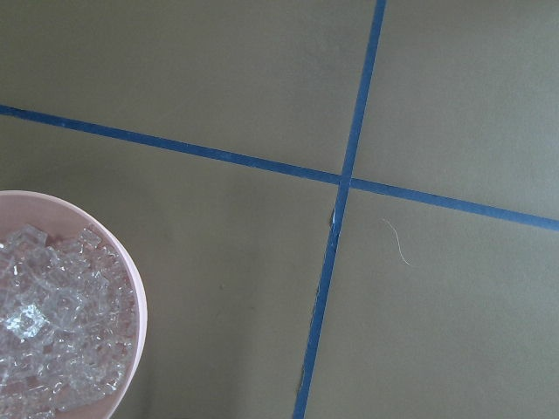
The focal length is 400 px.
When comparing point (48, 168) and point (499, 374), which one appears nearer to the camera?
point (499, 374)

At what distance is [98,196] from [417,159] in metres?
0.316

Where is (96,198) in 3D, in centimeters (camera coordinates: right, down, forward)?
(-18.0, -0.9, 39.6)

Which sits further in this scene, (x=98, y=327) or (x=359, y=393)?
(x=359, y=393)

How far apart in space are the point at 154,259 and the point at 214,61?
208 mm

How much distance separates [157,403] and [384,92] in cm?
37.1

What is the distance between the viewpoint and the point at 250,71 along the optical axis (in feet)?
1.352

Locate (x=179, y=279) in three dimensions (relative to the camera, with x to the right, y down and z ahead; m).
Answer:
(-0.097, 0.068, 0.386)

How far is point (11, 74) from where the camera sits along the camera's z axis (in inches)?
16.23

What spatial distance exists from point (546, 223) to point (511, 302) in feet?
0.278

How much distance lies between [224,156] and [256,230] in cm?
8.1

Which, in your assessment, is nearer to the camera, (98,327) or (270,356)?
(98,327)

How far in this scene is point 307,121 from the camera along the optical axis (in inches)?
15.96

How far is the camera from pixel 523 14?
1.377ft

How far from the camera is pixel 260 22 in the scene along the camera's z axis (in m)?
0.419

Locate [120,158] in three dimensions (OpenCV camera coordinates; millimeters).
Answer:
(-158, -49, 401)

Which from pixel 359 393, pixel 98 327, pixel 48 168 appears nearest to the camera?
pixel 98 327

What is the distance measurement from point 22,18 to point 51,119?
4.59 inches

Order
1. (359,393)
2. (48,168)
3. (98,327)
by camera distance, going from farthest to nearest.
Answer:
(48,168), (359,393), (98,327)

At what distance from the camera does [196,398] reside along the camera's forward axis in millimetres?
373

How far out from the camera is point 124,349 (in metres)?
0.340

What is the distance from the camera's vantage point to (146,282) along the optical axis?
0.385 m

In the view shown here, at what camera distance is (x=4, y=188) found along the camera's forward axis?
1.304 feet
